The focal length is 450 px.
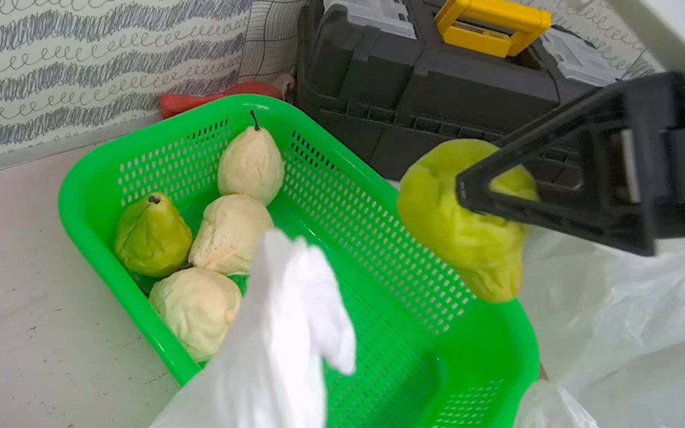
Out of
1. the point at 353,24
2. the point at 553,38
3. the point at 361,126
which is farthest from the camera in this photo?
the point at 553,38

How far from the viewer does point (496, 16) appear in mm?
524

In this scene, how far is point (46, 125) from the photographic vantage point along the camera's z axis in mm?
478

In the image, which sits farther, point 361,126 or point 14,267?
point 361,126

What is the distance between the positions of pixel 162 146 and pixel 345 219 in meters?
0.201

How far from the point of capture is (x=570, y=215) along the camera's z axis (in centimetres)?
20.8

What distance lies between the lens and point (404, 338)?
18.71 inches

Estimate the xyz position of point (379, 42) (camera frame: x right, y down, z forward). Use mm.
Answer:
(38, -174, 484)

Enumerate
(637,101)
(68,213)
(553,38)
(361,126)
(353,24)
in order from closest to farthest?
(637,101) < (68,213) < (353,24) < (361,126) < (553,38)

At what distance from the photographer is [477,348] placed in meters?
0.437

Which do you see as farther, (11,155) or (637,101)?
(11,155)

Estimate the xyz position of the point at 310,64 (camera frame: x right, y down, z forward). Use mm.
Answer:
(-38, -162, 510)

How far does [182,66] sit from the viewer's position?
557 millimetres

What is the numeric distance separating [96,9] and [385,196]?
1.128 ft

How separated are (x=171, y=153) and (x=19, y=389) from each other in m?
0.219

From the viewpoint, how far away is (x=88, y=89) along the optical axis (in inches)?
19.10

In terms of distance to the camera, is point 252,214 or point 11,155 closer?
point 252,214

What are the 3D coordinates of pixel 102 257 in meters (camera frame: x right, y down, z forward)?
(-0.174, 0.029, 0.314)

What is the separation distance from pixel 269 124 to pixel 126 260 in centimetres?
20.4

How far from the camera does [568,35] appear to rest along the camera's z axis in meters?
0.650

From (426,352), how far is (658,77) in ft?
1.120

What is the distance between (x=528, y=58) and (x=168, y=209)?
463 millimetres

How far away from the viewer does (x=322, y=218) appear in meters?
0.507
